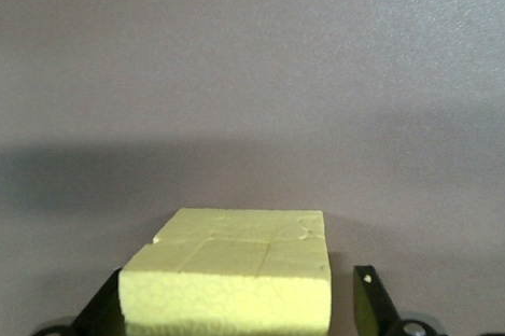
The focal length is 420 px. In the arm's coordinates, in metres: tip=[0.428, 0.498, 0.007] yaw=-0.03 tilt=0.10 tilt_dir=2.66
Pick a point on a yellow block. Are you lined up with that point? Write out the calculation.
Yellow block: at (239, 268)
Going straight down, the gripper lands at: (246, 276)
Error right in the picture ≈ 0.005 m
Error up in the picture ≈ 0.024 m
Picture right, in the arm's axes = (cos(yaw), sin(yaw)) = (cos(-0.03), sin(-0.03)) = (1.000, -0.030)
Picture up, in the arm's axes = (-sin(yaw), cos(yaw)) = (0.030, 1.000)
Move = error right · picture right + error up · picture up = 0.005 · (1.000, -0.030) + 0.024 · (0.030, 1.000) = (0.006, 0.024) m
Goal = tip + move = (0.428, 0.498) + (0.006, 0.024) = (0.434, 0.522) m
Distance to move = √(0.006² + 0.024²) = 0.025 m
Lined up (within 0.02 m)? 0.025 ≥ 0.02, so no
